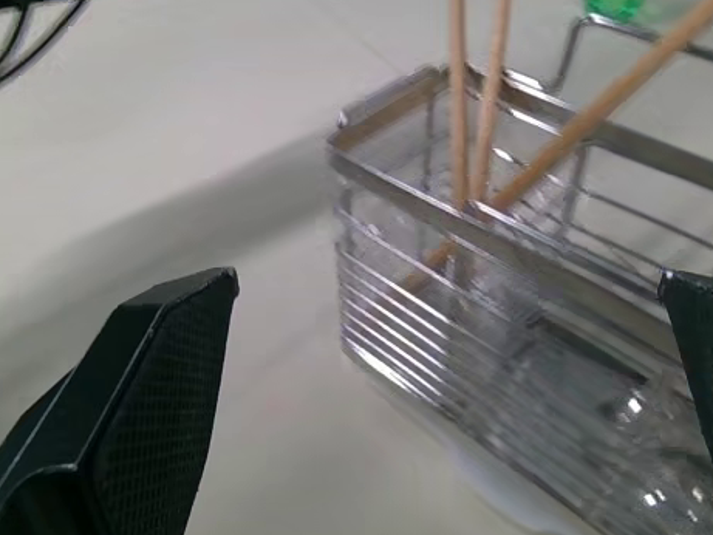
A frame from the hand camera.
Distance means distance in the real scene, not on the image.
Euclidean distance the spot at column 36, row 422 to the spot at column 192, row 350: 0.9 in
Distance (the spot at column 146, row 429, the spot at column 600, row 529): 9.7 in
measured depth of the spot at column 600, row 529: 10.1 in
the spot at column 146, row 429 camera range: 2.6 in
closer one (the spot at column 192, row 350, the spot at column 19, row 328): the spot at column 192, row 350
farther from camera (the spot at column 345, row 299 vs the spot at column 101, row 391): the spot at column 345, row 299
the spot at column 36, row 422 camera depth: 2.4 in
